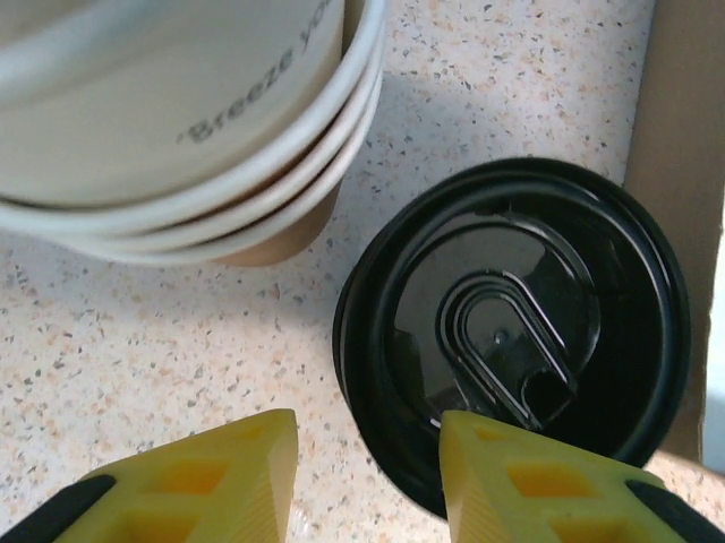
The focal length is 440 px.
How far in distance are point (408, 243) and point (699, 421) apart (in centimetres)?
9.1

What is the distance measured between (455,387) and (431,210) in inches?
1.88

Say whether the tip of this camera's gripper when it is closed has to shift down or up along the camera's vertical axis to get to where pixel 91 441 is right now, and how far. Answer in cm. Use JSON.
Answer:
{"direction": "down", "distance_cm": 3.0}

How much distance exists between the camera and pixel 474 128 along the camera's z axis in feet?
0.615

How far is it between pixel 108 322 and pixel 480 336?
0.140m

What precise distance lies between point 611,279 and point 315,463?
0.118 metres

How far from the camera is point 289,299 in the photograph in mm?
174

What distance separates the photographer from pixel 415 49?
0.632 feet

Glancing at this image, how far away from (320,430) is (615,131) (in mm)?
176

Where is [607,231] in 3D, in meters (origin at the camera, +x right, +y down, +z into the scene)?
(0.062, -0.010, 0.110)

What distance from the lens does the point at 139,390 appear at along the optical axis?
0.545 feet

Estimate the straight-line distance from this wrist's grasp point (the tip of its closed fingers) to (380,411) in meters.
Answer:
0.013

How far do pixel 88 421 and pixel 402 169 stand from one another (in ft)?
0.513

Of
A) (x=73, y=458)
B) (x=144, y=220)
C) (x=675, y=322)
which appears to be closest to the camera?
(x=144, y=220)

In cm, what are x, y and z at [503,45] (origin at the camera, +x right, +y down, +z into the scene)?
(6.3, -10.0, 19.4)

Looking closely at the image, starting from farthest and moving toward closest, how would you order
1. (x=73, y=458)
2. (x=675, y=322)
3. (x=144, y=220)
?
(x=73, y=458), (x=675, y=322), (x=144, y=220)

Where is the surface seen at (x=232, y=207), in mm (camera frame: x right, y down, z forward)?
(-21, -10, 73)

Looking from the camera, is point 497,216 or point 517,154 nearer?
point 497,216

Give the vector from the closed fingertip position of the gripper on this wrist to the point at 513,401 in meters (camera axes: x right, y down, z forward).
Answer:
(0.039, 0.001, 0.025)

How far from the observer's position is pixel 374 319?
0.106m

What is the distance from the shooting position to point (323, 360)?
17.0 centimetres

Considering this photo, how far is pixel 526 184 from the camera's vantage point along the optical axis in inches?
4.12

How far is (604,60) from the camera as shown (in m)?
0.195

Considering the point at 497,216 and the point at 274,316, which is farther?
the point at 274,316

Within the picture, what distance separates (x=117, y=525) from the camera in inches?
2.18

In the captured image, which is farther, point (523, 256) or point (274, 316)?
point (274, 316)

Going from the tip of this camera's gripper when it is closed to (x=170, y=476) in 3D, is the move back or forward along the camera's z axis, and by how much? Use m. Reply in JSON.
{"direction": "back", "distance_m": 0.025}
